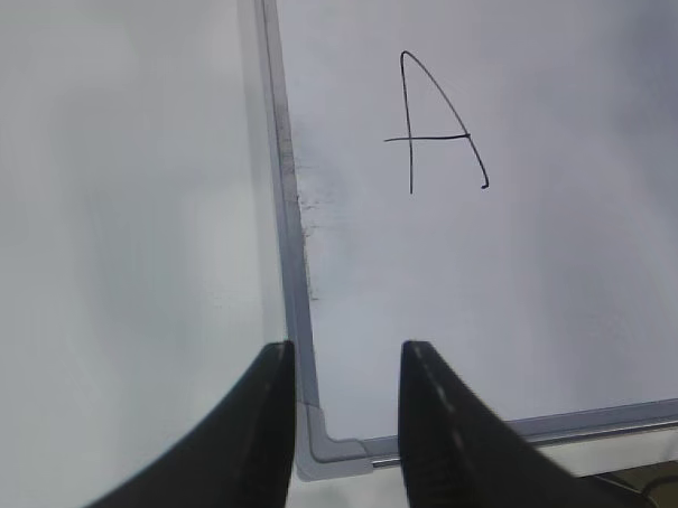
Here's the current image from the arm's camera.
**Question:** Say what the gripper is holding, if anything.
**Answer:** Nothing.

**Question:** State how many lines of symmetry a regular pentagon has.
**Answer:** A regular pentagon has five lines of symmetry.

**Question:** Tell me if the surface at (x=550, y=86) is farther away than the surface at (x=500, y=356). Reply YES or NO.
**Answer:** YES

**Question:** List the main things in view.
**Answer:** A whiteboard with a grey frame, a pale surface, two dark gripper fingers

**Question:** I need the actual distance from the surface at (x=500, y=356) to the surface at (x=377, y=392), not the on-screen one. Answer in a sentence.
**Answer:** It's about 3.4 inches.

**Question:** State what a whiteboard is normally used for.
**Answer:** It is used for writing or drawing with markers that can be wiped off.

**Question:** How far is the board @ (x=365, y=278) from me, looking through this camera? Tell me briefly.
**Answer:** Looks like 15.1 inches.

**Question:** distance between the surface at (x=369, y=414) and the board @ (x=365, y=278)? Tell me briefly.
**Answer:** Best guess: 3.5 inches.

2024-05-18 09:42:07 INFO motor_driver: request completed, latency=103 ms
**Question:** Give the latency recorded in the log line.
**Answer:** 103 ms

